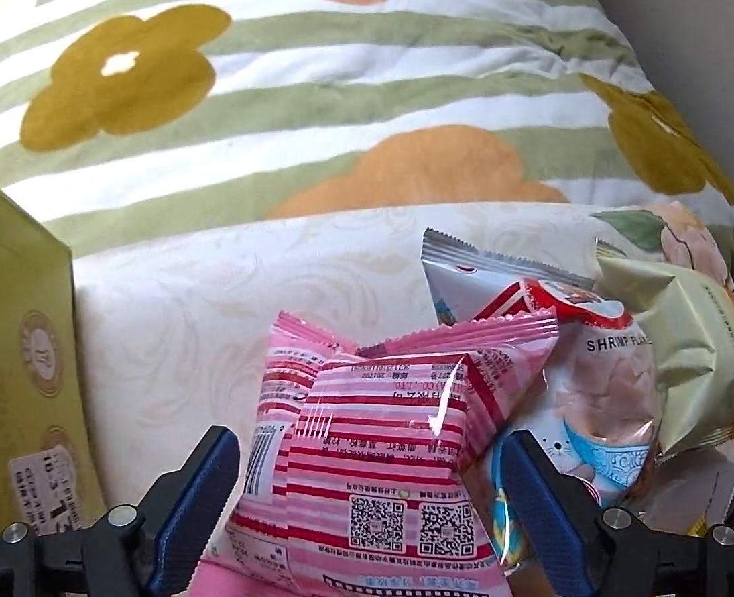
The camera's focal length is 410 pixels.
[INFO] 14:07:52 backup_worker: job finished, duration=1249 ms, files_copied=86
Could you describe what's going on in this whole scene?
A gripper with two dark, blue-padded fingers is positioned around a pink and red striped packet. Other packets, one of them marked with the word shrimp, lie to the right, and a yellow-green box stands on the left. Behind them is fabric with green and white stripes and large flowers.

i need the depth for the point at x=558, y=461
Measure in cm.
Approx. 11.0 cm

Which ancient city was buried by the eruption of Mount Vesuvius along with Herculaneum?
Pompeii

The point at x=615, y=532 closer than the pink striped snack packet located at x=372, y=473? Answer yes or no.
Yes

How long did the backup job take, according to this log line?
The backup job took 1249 ms.

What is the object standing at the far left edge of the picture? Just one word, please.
Box

